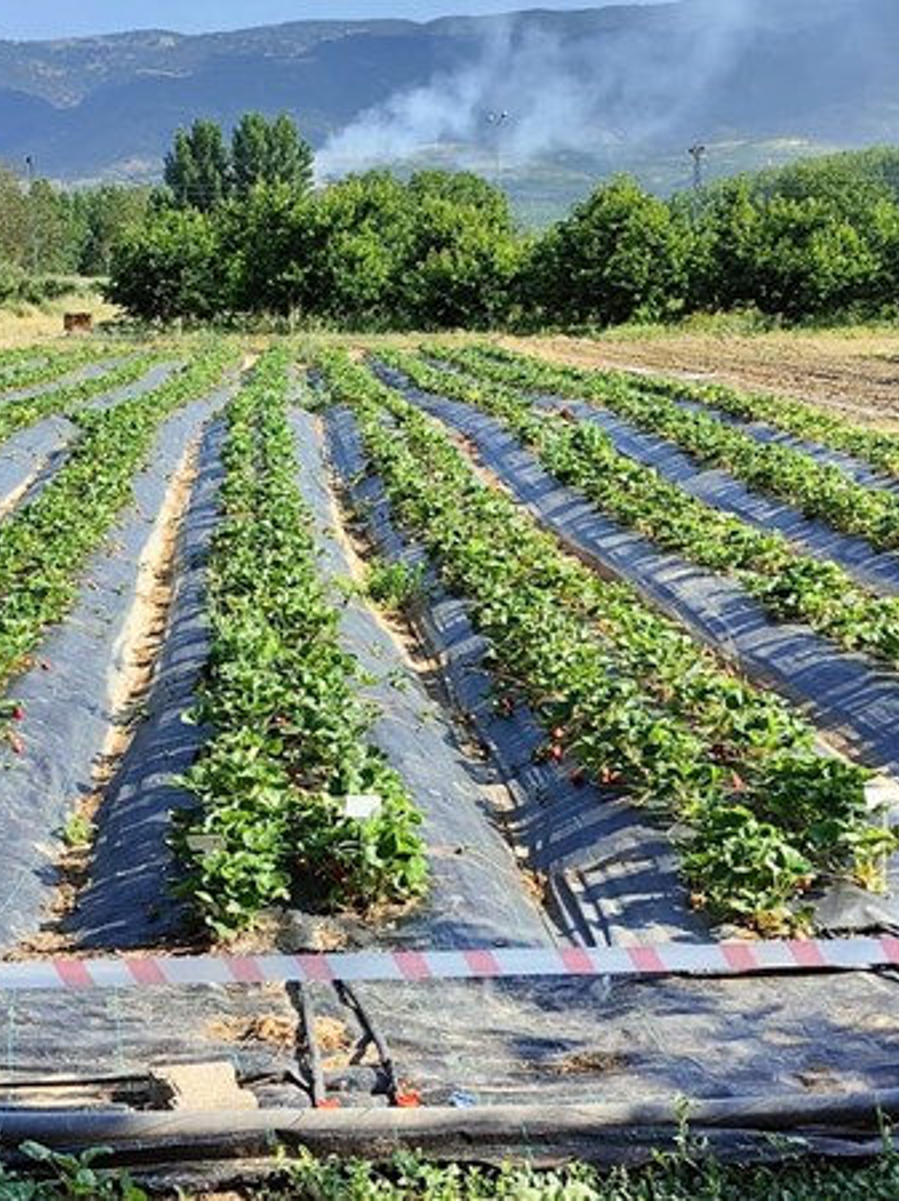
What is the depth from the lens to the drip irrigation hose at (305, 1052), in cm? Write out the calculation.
Opposite edges: (295, 980), (318, 1108)
Actual size across the view ≈ 37.3 cm
Apparent size = √((318 - 295)² + (1108 - 980)²) = 130 px
Focal length ≈ 1700 px
Depth = focal length · actual size / apparent size = 1700 · 37.3 / 130 = 487.8 cm
